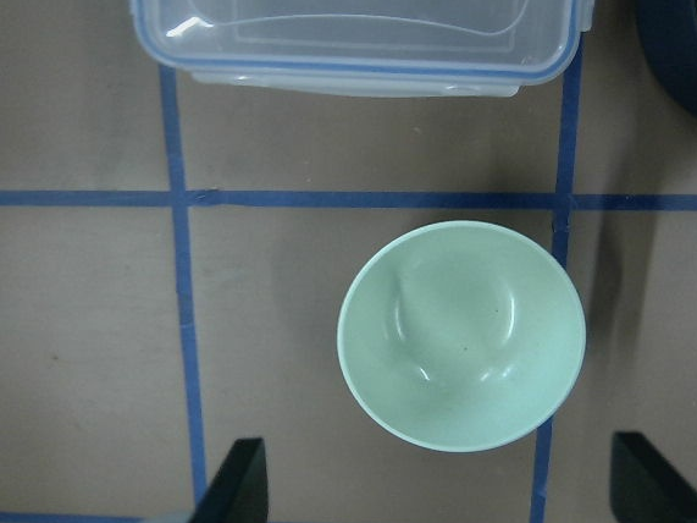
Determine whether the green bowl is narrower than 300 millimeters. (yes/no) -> yes
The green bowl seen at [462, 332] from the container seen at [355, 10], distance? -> roughly 204 millimeters
